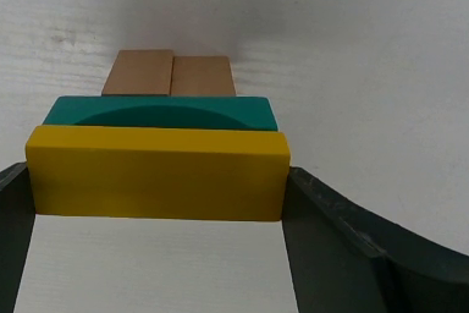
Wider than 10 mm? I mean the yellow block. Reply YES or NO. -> YES
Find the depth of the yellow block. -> 135 mm
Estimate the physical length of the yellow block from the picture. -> 73 mm
